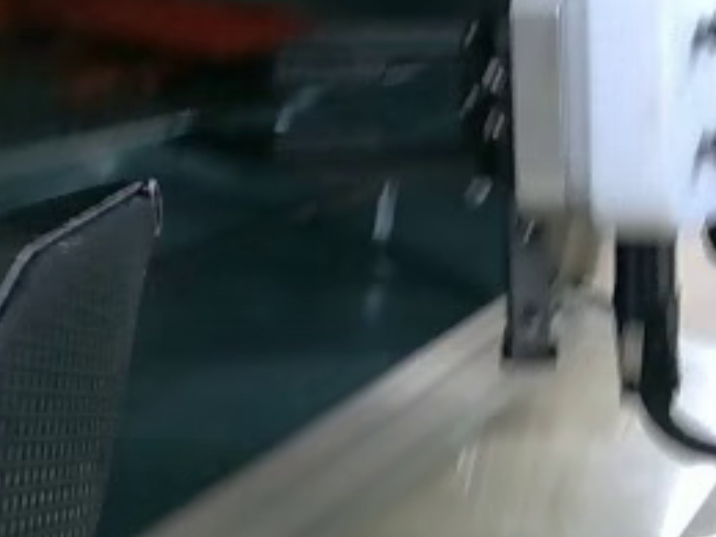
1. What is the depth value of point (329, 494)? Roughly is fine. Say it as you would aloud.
eleven inches
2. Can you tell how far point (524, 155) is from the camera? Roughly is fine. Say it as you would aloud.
eight inches
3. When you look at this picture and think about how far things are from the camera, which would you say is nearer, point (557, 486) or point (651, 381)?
point (651, 381)
